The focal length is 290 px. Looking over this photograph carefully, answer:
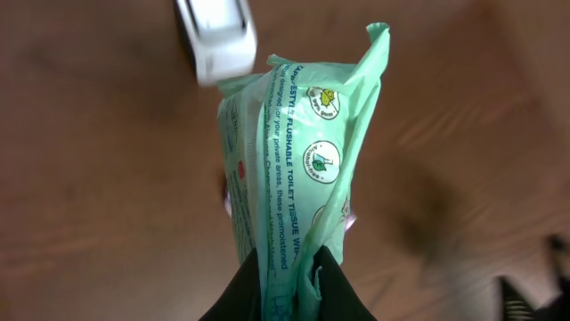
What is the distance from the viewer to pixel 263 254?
8.4 cm

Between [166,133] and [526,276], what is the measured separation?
704 mm

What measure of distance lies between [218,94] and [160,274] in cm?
25.6

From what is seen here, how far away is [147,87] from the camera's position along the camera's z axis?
39.9 centimetres

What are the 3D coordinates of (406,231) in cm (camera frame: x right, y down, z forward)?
(20.1, 11.8, 48.7)

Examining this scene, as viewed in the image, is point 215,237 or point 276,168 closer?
point 276,168

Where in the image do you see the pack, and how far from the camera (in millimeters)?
(303, 160), 92 millimeters

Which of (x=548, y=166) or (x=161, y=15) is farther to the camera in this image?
(x=548, y=166)

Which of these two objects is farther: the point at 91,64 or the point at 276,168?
the point at 91,64

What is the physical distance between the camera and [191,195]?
0.38 m

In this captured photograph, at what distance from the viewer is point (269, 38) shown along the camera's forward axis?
0.49 m

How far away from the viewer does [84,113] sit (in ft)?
1.19

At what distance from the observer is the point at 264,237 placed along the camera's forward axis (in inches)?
3.38

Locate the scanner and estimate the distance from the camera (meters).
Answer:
(215, 37), 0.386 meters

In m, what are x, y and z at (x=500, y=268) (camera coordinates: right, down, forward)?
(0.403, 0.203, 0.540)

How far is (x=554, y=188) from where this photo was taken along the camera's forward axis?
0.67 meters

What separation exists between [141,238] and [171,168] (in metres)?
0.09

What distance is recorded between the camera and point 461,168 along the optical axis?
57.4cm

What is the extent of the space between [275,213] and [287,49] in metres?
0.47
